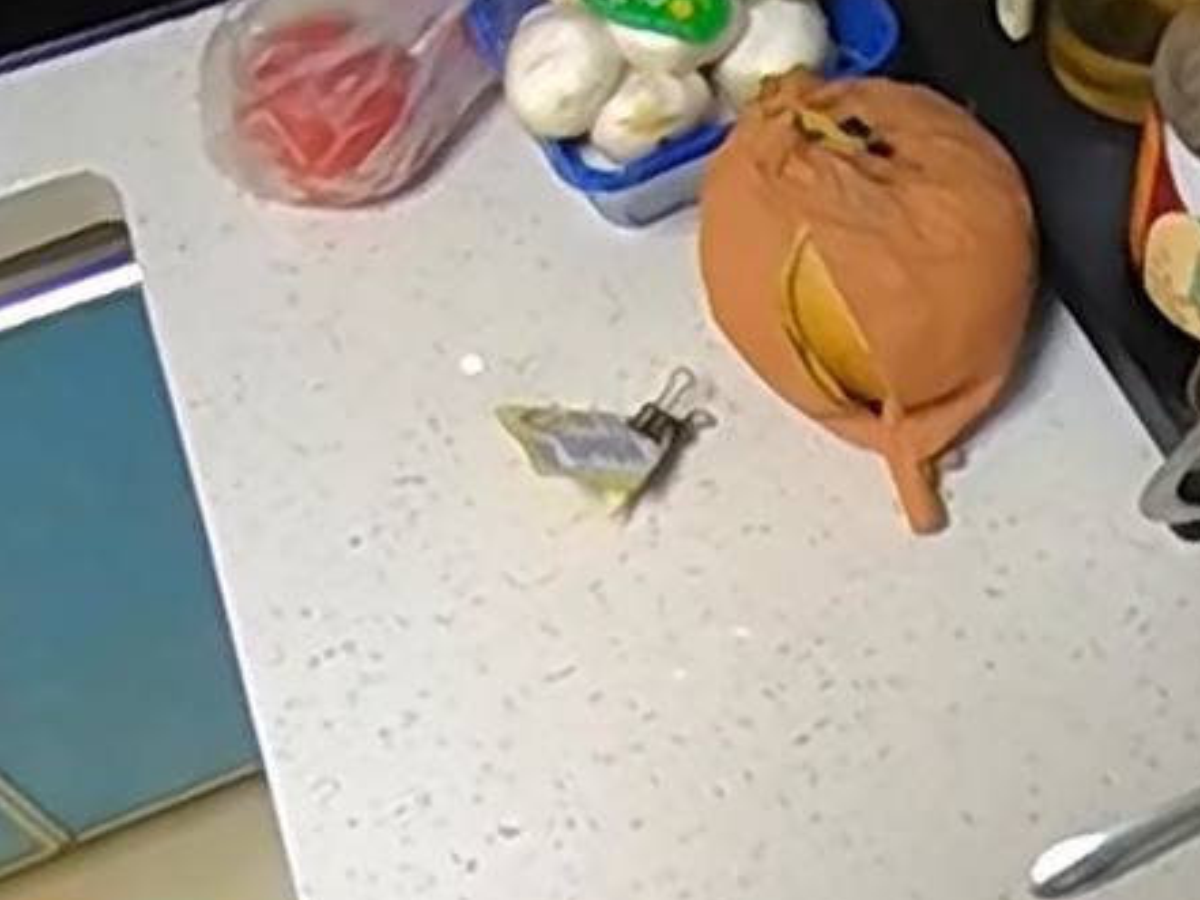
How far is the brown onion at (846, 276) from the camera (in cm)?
62.9
